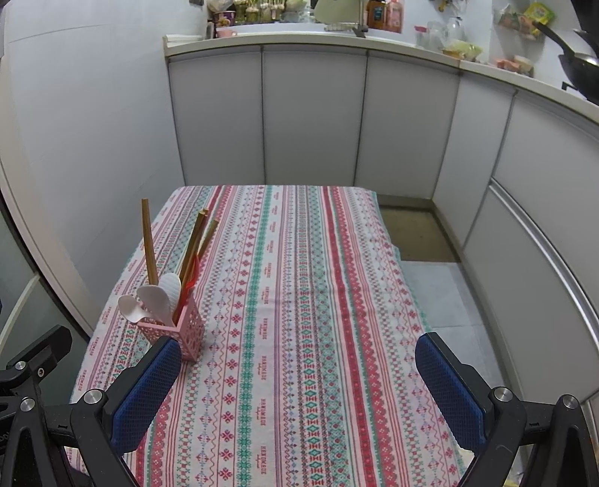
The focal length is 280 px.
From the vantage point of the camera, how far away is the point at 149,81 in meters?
0.752

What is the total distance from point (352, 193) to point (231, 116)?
2.040 feet

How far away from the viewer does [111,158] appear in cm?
65.9

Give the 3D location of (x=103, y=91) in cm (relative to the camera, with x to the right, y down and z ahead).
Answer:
(-55.8, -45.6, 54.2)

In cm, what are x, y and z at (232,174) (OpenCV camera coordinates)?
(-30.2, -35.0, 118.5)

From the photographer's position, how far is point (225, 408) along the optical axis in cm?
33.6

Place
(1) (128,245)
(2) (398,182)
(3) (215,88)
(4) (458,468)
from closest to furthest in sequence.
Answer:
(4) (458,468) < (1) (128,245) < (3) (215,88) < (2) (398,182)

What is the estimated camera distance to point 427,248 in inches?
42.40

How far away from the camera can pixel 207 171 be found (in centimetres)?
117.4

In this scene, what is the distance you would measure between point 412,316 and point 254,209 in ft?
1.496

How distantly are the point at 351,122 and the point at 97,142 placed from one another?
0.903 metres

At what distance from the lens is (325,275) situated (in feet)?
1.747

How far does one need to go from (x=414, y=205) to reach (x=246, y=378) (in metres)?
1.150

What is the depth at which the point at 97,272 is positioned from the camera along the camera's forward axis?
640 millimetres

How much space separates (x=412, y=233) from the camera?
3.783 feet

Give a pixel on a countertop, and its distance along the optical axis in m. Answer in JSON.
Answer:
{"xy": [300, 39], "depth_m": 0.784}

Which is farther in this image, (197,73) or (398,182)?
(398,182)

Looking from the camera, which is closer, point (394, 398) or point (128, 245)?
point (394, 398)
